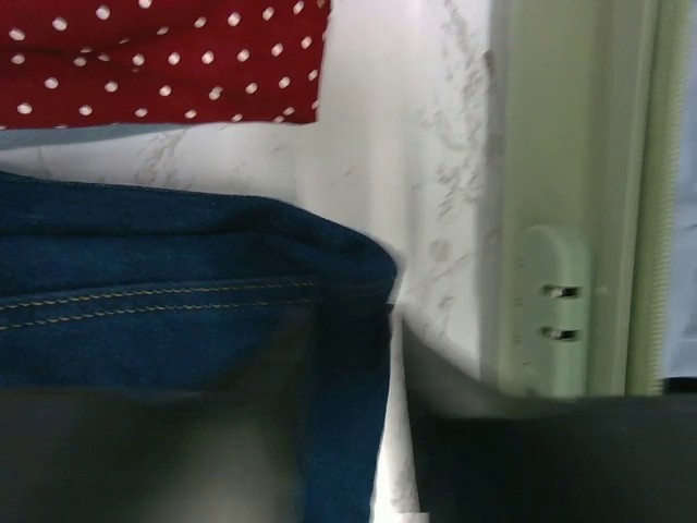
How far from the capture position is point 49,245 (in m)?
0.157

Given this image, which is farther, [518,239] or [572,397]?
[518,239]

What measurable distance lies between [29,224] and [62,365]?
57mm

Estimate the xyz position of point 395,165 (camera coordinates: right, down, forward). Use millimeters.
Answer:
(21, -51, 223)

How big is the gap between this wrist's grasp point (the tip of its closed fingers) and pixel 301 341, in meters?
0.043

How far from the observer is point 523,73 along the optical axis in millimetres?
193

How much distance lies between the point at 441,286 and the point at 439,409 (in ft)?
0.585

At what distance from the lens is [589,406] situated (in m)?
0.034

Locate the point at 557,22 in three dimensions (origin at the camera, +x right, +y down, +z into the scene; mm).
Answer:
(81, -96, 168)

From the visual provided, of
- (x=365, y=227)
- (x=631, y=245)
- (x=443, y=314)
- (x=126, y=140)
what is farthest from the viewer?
(x=443, y=314)

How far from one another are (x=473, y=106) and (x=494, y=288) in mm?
104

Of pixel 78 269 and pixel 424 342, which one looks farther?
pixel 78 269

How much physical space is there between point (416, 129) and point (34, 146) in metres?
0.173

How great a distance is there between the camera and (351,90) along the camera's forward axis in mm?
211

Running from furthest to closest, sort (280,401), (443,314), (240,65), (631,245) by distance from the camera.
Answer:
(443,314) → (240,65) → (631,245) → (280,401)

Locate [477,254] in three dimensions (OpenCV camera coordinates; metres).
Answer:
(0.071, -0.005, 0.246)

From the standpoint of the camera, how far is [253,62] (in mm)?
155

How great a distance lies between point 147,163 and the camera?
0.185m

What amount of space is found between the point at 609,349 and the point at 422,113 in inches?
5.69

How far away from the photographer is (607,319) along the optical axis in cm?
14.3

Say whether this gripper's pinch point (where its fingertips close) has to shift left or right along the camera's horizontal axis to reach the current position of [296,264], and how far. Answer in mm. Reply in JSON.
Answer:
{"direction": "left", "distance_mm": 22}

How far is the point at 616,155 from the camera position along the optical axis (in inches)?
5.40

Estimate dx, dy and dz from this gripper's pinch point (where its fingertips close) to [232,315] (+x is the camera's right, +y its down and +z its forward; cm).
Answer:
(-4.7, 0.2, 1.9)

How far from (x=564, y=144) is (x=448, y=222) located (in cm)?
8.3

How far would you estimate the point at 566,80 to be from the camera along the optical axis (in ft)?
0.533

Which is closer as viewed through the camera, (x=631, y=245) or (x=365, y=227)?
(x=631, y=245)

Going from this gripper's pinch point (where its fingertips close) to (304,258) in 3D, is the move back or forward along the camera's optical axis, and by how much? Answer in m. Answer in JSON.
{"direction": "forward", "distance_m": 0.022}
